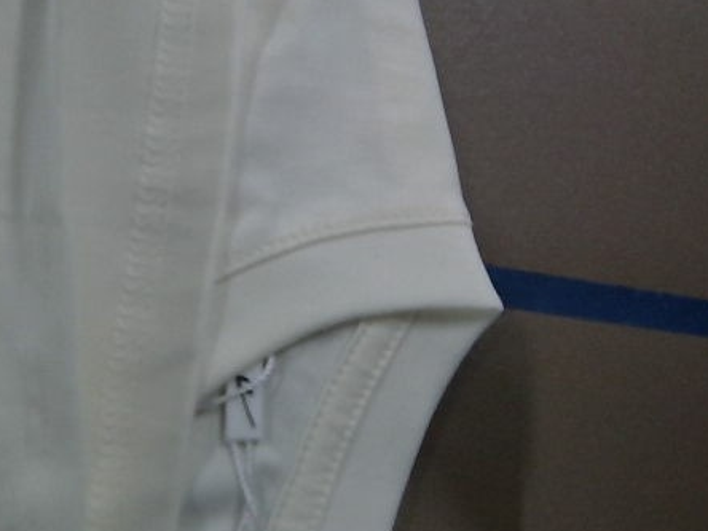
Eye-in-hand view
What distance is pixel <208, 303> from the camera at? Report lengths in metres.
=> approx. 0.160 m
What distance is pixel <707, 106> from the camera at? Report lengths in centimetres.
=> approx. 19.7 cm
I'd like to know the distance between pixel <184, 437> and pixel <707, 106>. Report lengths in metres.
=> approx. 0.157 m
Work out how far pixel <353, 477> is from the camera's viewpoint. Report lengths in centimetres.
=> approx. 16.5 cm
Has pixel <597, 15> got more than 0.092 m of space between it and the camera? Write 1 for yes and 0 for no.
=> 1
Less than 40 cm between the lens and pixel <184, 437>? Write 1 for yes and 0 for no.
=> 1
